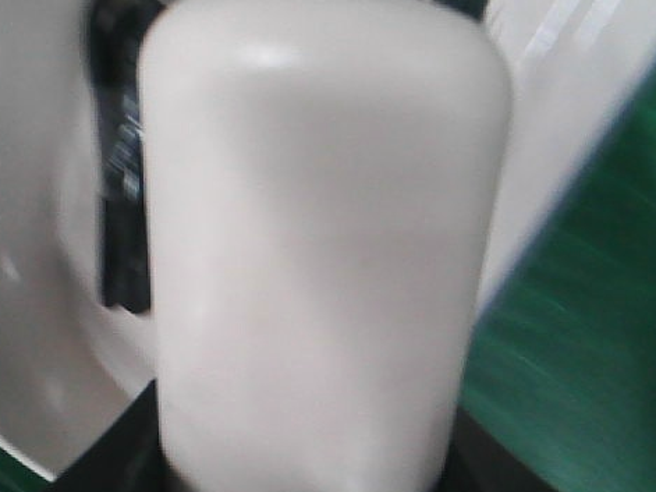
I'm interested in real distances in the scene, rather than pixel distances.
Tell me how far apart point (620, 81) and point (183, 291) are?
0.157 metres

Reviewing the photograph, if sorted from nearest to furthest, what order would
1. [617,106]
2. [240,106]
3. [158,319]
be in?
[240,106] → [158,319] → [617,106]

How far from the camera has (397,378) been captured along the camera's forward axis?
90 mm

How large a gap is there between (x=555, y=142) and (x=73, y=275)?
171 millimetres

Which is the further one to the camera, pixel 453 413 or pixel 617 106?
pixel 617 106

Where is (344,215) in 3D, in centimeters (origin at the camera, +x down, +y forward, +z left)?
(-0.4, 8.1, -0.2)

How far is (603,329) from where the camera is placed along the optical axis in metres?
0.216

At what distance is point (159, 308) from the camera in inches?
3.86

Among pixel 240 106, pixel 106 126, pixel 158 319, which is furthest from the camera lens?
pixel 106 126

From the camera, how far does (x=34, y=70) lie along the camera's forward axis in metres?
0.216

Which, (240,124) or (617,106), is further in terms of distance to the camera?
(617,106)

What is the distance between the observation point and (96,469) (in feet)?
0.286

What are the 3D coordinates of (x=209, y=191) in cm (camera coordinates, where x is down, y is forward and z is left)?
(-0.7, 8.2, 1.4)

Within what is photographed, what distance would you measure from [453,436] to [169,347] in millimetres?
43

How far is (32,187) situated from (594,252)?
0.602 ft

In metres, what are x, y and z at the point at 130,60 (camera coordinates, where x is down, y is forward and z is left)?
(-0.058, 0.214, 0.062)

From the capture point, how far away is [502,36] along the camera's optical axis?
205 millimetres

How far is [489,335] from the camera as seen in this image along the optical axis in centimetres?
22.6

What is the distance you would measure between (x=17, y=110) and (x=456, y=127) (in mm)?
181

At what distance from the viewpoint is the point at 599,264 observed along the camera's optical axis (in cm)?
21.2

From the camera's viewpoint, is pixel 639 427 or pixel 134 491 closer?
pixel 134 491

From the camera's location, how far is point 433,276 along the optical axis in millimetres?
87

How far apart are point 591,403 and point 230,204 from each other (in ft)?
0.580
